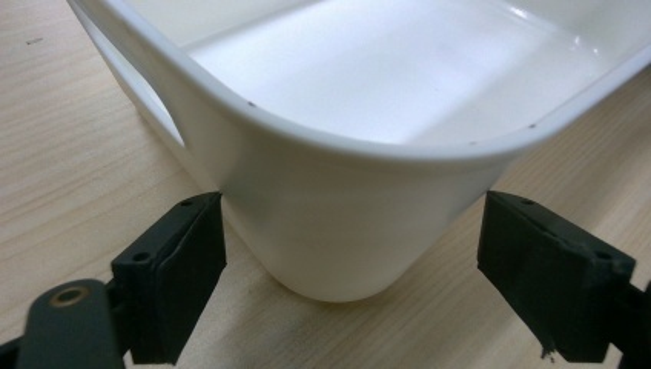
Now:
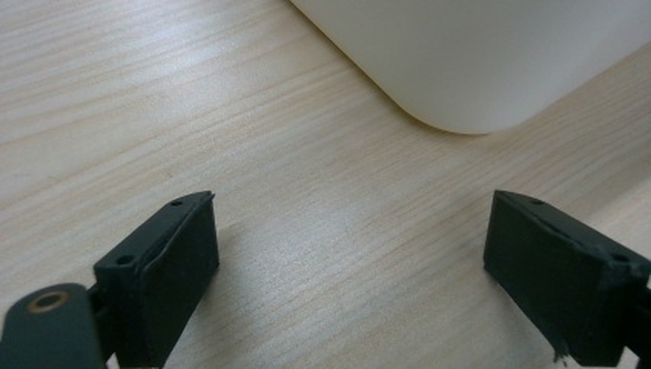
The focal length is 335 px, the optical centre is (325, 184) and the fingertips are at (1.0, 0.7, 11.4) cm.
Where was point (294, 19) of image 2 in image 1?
[165, 154]
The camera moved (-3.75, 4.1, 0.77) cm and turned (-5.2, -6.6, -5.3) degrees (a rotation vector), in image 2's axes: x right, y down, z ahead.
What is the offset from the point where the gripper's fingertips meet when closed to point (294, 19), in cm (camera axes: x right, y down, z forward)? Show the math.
Match in image 1: (165, 154)
Lens distortion: small
With the camera's turn undone = (165, 154) rotated by (5.2, 6.6, 5.3) degrees = (213, 113)
Disparity in y = 113 − 19 = 94 px
Pixels from centre = 113 − 184 = -71 px
Depth = (focal length × move down − pixels from centre × move ahead) ÷ disparity = (335 × 4.1 − (-71) × 0.77) ÷ 94 = (1373.5 − (-54.67)) ÷ 94 = 1428.17 ÷ 94 = 15.2 cm
Right of the camera = (x − centre x) × depth ÷ focal length = (294 − 325) × 15.2 ÷ 335 = -1.4 cm
Down from the camera = (y − centre y) × depth ÷ focal length = (19 − 184) × 15.2 ÷ 335 = -7.5 cm
From the fingertips = (right, down, depth) − fingertips = (-1.4, -7.5, 15.2) − (1.0, 0.7, 11.4) = (-2.4, -8.2, 3.8) cm
Is that point where the fingertips would close? no
